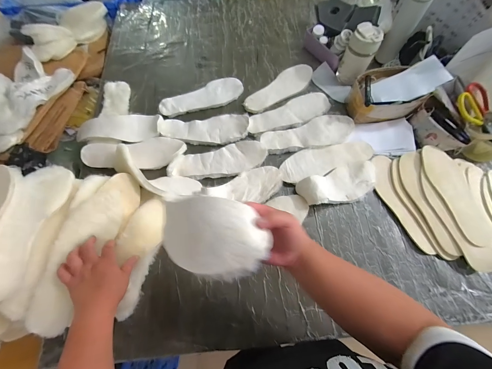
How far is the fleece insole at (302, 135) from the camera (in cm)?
63.8
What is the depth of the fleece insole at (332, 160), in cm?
61.2
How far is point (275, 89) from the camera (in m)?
0.712
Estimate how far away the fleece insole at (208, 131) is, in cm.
65.0
